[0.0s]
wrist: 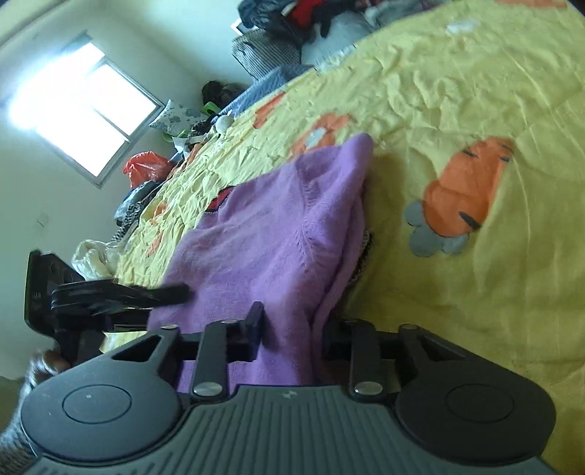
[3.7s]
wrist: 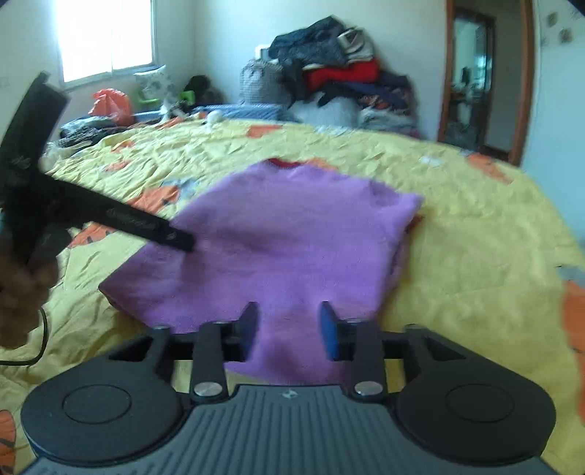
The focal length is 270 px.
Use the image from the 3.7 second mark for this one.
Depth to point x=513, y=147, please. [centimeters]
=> 97.6 centimeters.
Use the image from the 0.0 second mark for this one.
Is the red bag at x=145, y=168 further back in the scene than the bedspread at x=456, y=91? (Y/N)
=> Y.
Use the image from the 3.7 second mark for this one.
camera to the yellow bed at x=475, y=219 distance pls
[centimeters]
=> 31.0 centimeters.
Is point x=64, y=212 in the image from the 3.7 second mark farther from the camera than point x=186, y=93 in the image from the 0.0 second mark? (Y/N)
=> N.
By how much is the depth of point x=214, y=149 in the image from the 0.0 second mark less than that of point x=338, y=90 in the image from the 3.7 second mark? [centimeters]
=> 109.6 centimeters.
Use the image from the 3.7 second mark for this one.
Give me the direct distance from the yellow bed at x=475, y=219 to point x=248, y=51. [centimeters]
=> 285.8 centimeters.
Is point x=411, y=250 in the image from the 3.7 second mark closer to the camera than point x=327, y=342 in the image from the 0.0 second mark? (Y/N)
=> N.
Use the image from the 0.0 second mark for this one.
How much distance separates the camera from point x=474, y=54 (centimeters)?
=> 17.6 centimeters.
